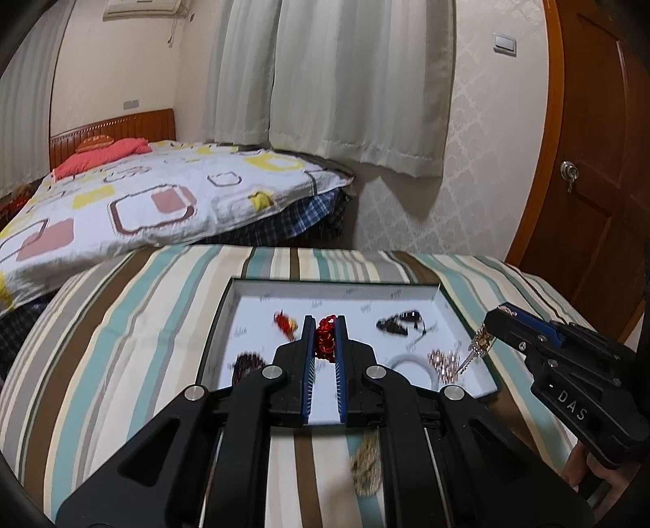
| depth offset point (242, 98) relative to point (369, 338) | 758 mm. |
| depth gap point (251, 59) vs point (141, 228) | 460 mm. |
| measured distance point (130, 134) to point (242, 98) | 1550 mm. |
